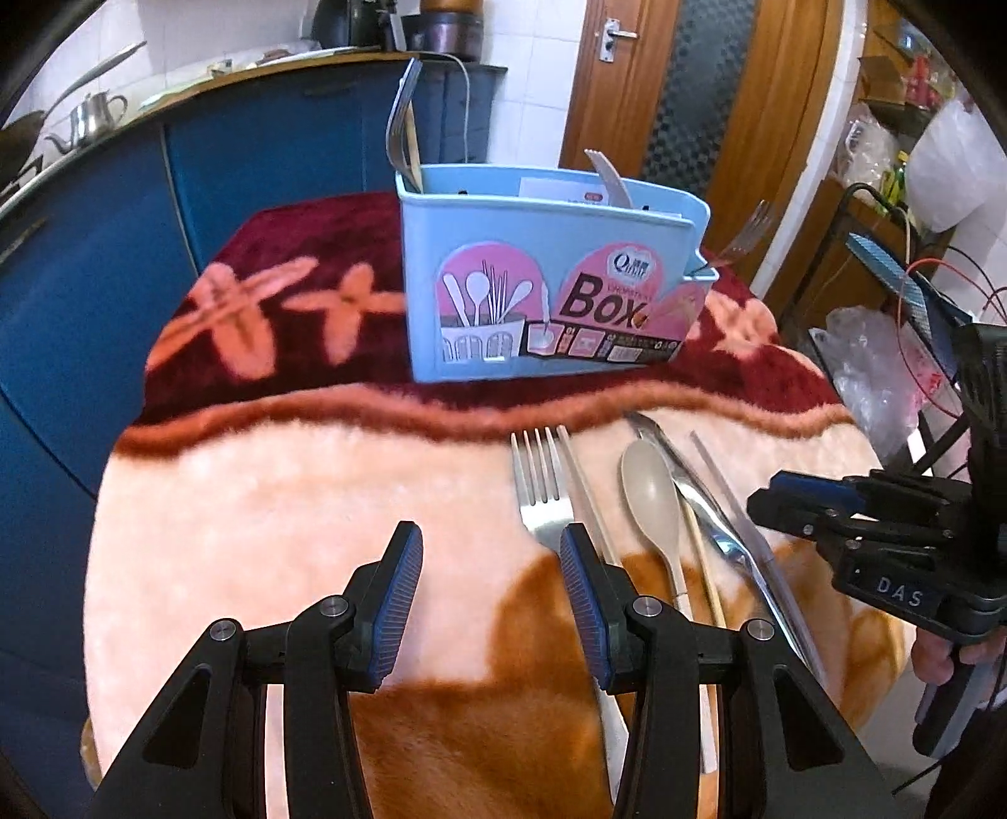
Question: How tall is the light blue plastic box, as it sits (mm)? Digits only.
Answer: 103

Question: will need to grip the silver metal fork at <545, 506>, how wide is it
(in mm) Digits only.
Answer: 24

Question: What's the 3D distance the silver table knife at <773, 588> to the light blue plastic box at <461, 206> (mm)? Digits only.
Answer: 234

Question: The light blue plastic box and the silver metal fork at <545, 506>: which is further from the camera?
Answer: silver metal fork

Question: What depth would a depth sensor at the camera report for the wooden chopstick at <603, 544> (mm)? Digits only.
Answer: 164

